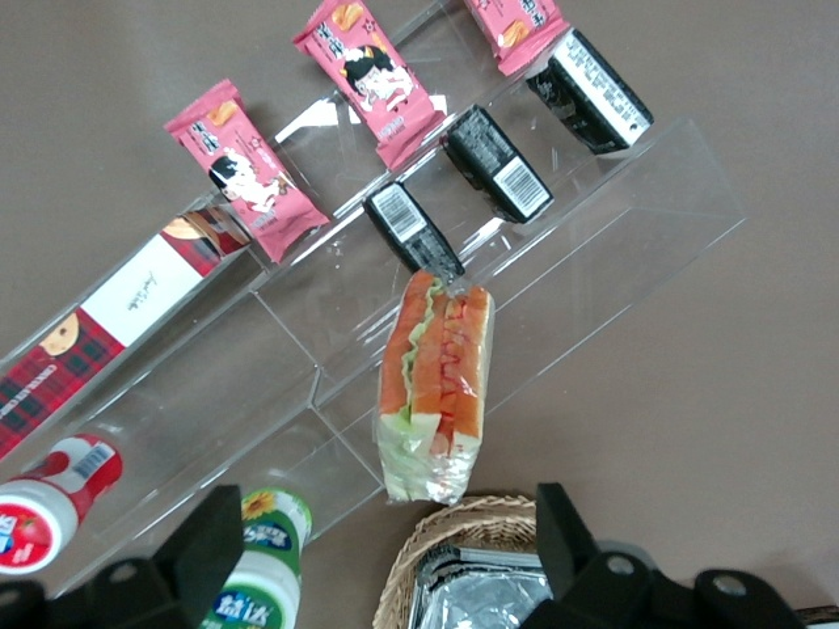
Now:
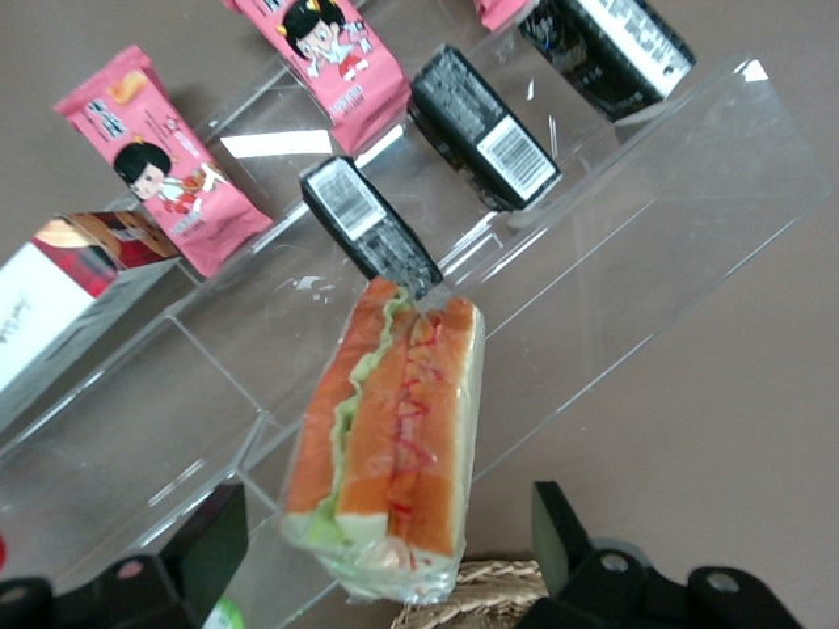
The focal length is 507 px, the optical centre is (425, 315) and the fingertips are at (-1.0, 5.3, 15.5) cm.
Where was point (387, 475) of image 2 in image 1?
[439, 395]
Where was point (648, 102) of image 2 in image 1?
[618, 148]
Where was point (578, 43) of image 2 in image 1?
[570, 103]
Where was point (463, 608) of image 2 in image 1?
[465, 526]
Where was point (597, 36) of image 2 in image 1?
[583, 100]
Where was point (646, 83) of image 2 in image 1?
[617, 135]
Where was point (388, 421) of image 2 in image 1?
[435, 365]
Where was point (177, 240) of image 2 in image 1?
[256, 232]
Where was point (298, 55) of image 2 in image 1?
[355, 92]
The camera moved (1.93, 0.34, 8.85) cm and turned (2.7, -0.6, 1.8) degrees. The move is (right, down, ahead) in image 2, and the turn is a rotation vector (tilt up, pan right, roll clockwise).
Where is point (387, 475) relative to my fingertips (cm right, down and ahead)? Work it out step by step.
Match in image 1: (439, 395)
Lens distortion: small
Corrected for the turn = (439, 395) rotated by (-2.7, 0.6, -1.8) degrees = (447, 419)
Disparity in x = 447 − 387 = 60 px
Pixels from centre = 447 − 425 = 22 px
Depth = (focal length × move right − pixels from centre × move ahead) ÷ disparity = (507 × 1.93 − 22 × 8.85) ÷ 60 = (978.51 − 194.7) ÷ 60 = 783.81 ÷ 60 = 13.1 cm
Right of the camera = (x − centre x) × depth ÷ focal length = (387 − 425) × 13.1 ÷ 507 = -1.0 cm
Down from the camera = (y − centre y) × depth ÷ focal length = (475 − 315) × 13.1 ÷ 507 = 4.1 cm
Offset = (right, down, depth) − fingertips = (-1.0, 4.1, 13.1) − (-1.0, 5.3, 15.5) = (0.0, -1.2, -2.4) cm
Would the fingertips close on that exact spot? maybe
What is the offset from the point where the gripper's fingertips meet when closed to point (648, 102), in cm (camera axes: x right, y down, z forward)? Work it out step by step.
Match in image 1: (618, 148)
Lens distortion: small
Corrected for the turn = (618, 148) rotated by (-2.7, 0.6, -1.8) degrees = (616, 168)
Disparity in y = 168 − 102 = 66 px
Pixels from centre = 168 − 315 = -147 px
Depth = (focal length × move down − pixels from centre × move ahead) ÷ disparity = (507 × 0.34 − (-147) × 8.85) ÷ 66 = (172.38 − (-1300.95)) ÷ 66 = 1473.33 ÷ 66 = 22.3 cm
Right of the camera ≈ 9.9 cm
Down from the camera ≈ -9.5 cm
Offset = (right, down, depth) − fingertips = (9.9, -9.5, 22.3) − (-1.0, 5.3, 15.5) = (10.9, -14.8, 6.8) cm
Would the fingertips close on that exact spot? no
